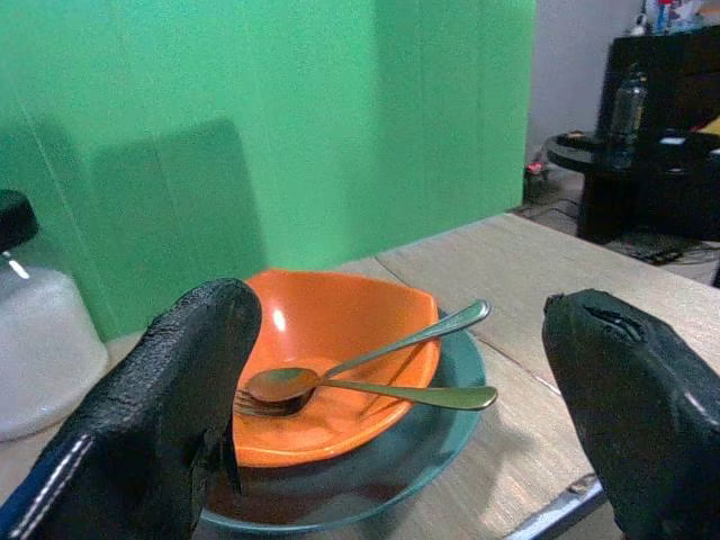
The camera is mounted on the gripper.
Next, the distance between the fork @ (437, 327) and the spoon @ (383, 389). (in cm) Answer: 6
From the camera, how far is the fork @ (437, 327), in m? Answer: 0.27
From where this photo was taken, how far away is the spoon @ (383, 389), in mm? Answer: 237
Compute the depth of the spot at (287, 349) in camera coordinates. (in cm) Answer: 35
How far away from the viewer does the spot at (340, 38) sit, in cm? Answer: 42
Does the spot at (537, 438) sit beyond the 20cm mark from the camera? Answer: yes
